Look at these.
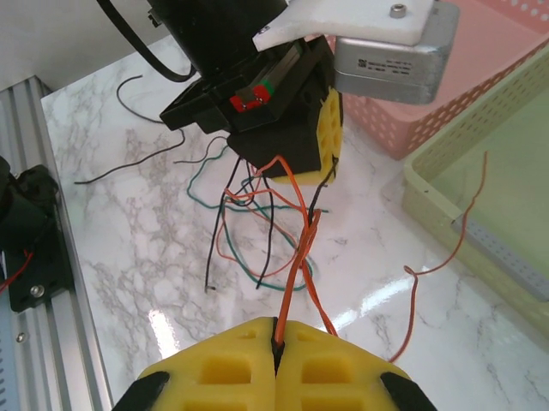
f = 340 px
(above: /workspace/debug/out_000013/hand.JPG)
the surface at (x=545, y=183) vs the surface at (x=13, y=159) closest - The surface at (x=545, y=183)
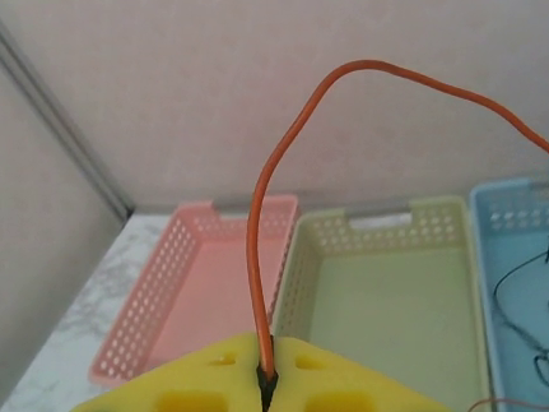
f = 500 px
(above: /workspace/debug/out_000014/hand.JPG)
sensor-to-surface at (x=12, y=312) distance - 82 cm
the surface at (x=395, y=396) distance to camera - 7 cm
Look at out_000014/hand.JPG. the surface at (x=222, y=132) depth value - 76 cm
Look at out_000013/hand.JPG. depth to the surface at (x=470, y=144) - 36 cm
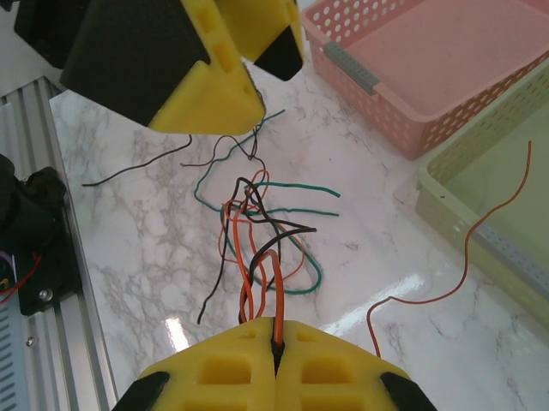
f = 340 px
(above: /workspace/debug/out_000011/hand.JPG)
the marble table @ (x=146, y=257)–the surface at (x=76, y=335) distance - 11 cm
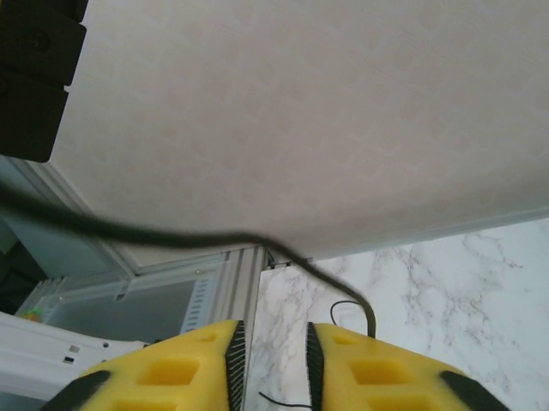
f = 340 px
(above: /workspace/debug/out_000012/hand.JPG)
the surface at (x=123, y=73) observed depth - 45 cm
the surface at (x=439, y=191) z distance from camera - 54 cm
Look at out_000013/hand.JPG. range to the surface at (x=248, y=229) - 38 cm
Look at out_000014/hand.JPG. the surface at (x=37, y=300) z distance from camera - 86 cm
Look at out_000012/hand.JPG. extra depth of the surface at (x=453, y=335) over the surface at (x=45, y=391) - 12 cm
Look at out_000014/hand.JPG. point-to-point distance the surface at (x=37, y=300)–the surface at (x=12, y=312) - 5 cm
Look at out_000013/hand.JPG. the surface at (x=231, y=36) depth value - 15 cm
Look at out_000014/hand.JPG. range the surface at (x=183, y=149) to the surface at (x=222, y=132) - 10 cm
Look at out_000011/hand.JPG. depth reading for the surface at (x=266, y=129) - 43 cm
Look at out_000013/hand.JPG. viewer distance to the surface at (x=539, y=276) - 23 cm
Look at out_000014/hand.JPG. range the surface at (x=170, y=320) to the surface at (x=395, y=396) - 69 cm
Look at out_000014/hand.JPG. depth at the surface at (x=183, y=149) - 83 cm
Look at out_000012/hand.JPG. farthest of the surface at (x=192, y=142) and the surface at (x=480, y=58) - The surface at (x=192, y=142)
